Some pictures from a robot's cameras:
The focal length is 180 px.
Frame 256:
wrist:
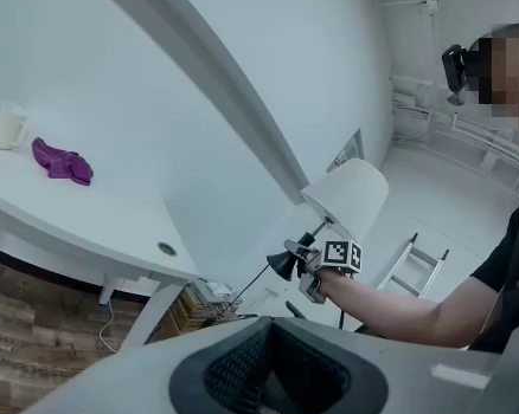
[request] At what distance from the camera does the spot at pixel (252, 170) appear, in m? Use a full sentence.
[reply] The camera sees the spot at pixel (252, 170) at a depth of 1.18 m.
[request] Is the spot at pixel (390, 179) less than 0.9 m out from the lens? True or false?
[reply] False.
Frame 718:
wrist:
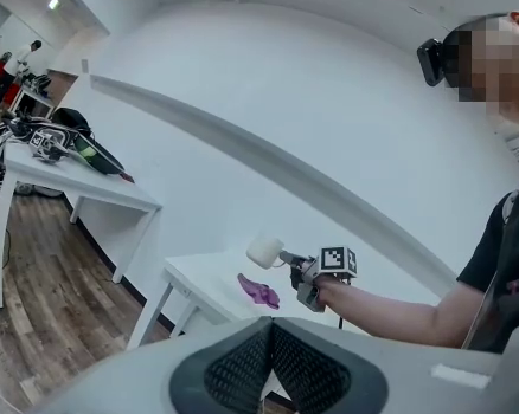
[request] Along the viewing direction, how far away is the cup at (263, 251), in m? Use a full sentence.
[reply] Judging by eye, the cup at (263, 251) is 0.48 m from the camera.
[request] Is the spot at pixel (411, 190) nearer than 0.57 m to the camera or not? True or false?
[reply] False.
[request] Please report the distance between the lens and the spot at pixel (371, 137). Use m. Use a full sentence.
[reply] Relative to the camera, the spot at pixel (371, 137) sits at a depth of 0.99 m.
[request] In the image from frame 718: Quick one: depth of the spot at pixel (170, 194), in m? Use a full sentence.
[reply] Along the camera's viewing axis, the spot at pixel (170, 194) is 1.25 m out.
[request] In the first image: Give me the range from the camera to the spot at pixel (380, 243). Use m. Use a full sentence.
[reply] The distance between the lens and the spot at pixel (380, 243) is 1.67 m.
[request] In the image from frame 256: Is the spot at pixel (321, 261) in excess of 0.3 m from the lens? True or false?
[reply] True.
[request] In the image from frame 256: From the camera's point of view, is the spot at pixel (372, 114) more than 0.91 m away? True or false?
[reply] True.
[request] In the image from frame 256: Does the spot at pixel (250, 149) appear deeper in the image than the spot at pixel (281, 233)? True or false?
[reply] False.
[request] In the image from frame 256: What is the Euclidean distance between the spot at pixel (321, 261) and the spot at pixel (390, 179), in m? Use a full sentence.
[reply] Taking depth into account, the spot at pixel (321, 261) and the spot at pixel (390, 179) are 2.23 m apart.
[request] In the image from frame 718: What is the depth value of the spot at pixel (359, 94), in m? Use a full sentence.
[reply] Measured from the camera, the spot at pixel (359, 94) is 1.06 m away.
